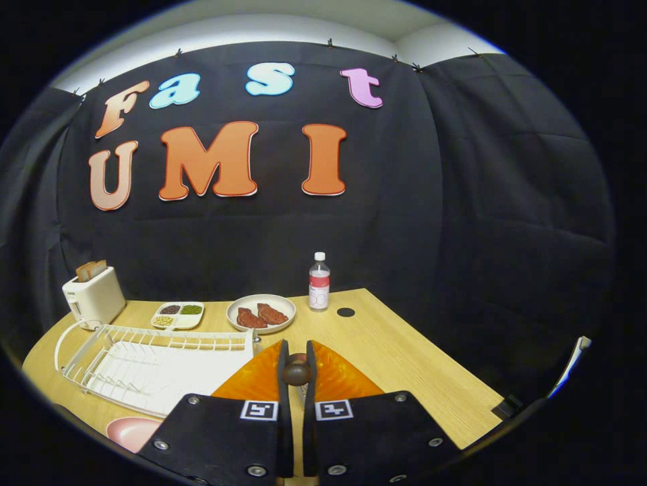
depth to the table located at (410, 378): 31.1 cm
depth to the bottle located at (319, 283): 57.7 cm
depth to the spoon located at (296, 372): 9.1 cm
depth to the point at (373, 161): 76.7 cm
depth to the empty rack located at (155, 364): 27.3 cm
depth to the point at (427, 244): 83.1 cm
